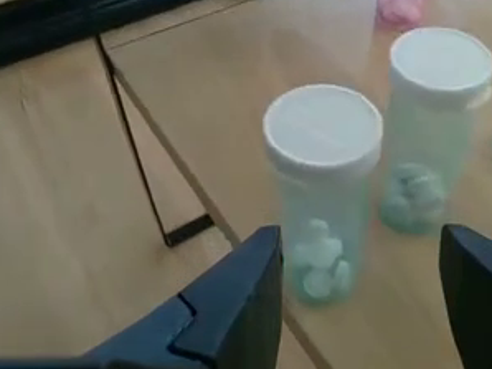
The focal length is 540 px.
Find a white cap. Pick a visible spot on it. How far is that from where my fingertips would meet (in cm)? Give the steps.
Where the fingertips would meet: pixel (371, 246), depth: about 10.9 cm
White cap: pixel (321, 119), depth: about 12.0 cm
Ahead = object depth - fingertip depth = 12.0 - 10.9 = 1.1 cm
Right of the fingertips: about -1.0 cm
Down from the fingertips: about -2.6 cm
Total distance = sqrt(ahead^2 + right^2 + down^2) = sqrt(1.1^2 + (-1.0)^2 + (-2.6)^2) = 3.0 cm
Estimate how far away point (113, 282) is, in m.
0.326
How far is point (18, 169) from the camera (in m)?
0.388
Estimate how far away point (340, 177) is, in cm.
11.5
